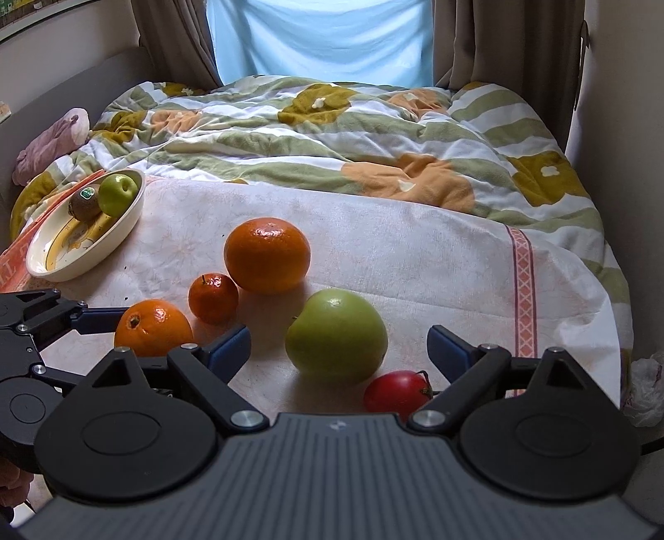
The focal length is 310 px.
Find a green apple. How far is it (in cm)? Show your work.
Pixel: (337, 338)
Opposite edges: (291, 324), (387, 347)
Size in pixels = sqrt((387 - 291)^2 + (347 - 324)^2) = 99 px
True size: about 5.2 cm
Depth = focal length * true size / size in pixels = 310 * 5.2 / 99 = 16.3 cm
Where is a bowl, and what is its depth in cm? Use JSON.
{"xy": [72, 248], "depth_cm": 28.1}
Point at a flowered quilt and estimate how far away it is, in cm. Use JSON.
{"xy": [473, 150], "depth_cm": 63.4}
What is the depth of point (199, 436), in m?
0.04
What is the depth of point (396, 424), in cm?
5.3
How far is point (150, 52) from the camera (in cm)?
122.9
